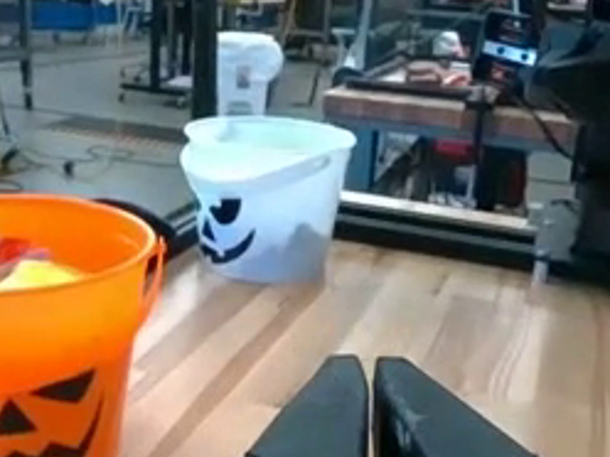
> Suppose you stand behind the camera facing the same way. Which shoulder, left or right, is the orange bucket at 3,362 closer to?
Left
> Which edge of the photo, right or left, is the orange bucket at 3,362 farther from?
Right
